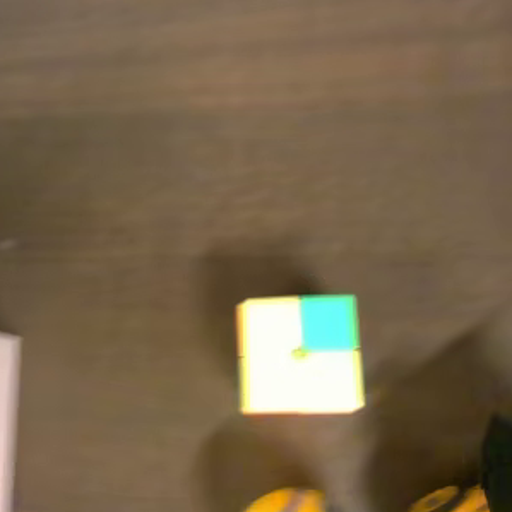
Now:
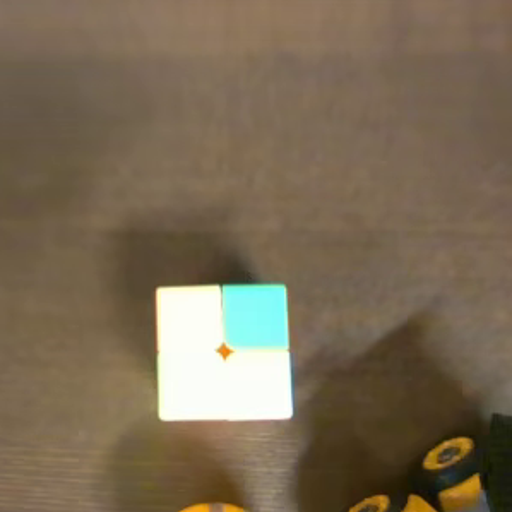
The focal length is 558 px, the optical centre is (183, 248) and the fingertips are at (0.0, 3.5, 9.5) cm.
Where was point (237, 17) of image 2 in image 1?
[303, 72]
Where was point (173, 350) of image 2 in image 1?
[257, 351]
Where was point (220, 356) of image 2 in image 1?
[296, 357]
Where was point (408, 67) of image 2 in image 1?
[456, 108]
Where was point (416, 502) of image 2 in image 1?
[478, 492]
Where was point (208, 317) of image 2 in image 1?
[288, 324]
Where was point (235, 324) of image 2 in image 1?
[311, 330]
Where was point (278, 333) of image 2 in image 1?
[350, 336]
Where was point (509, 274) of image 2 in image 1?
out of view
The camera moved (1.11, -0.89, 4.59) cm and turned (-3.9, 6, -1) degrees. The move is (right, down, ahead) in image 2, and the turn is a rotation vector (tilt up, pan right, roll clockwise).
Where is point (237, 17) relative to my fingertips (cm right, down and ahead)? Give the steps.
In image 1: (303, 72)
Lens distortion: small
With the camera's turn undone = (303, 72) rotated by (3.9, -6, 1) degrees = (248, 34)
Shift in y = 34 − 17 = 17 px
Pixels from centre = 34 − 248 = -214 px
Depth = (focal length × move down − pixels from centre × move ahead) ÷ shift = (558 × (-0.89) − (-214) × 4.59) ÷ 17 = (-496.62 − (-982.26)) ÷ 17 = 485.64 ÷ 17 = 28.6 cm
Right of the camera = (x − centre x) × depth ÷ focal length = (237 − 183) × 28.6 ÷ 558 = 2.8 cm
Down from the camera = (y − centre y) × depth ÷ focal length = (17 − 248) × 28.6 ÷ 558 = -11.8 cm
From the fingertips = (right, down, depth) − fingertips = (2.8, -11.8, 28.6) − (0.0, 3.5, 9.5) = (2.8, -15.3, 19.1) cm
Between the fingers? no
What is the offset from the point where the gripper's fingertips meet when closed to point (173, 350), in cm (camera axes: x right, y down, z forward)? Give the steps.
In image 1: (257, 351)
Lens distortion: small
With the camera's turn undone = (257, 351) rotated by (3.9, -6, 1) degrees = (196, 312)
Shift in y = 312 − 350 = -38 px
Pixels from centre = 312 − 248 = 64 px
Depth = (focal length × move down − pixels from centre × move ahead) ÷ shift = (558 × (-0.89) − 64 × 4.59) ÷ (-38) = (-496.62 − 293.76) ÷ (-38) = -790.38 ÷ (-38) = 20.8 cm
Right of the camera = (x − centre x) × depth ÷ focal length = (173 − 183) × 20.8 ÷ 558 = -0.4 cm
Down from the camera = (y − centre y) × depth ÷ focal length = (350 − 248) × 20.8 ÷ 558 = 3.8 cm
From the fingertips = (right, down, depth) − fingertips = (-0.4, 3.8, 20.8) − (0.0, 3.5, 9.5) = (-0.4, 0.3, 11.3) cm
Between the fingers? no
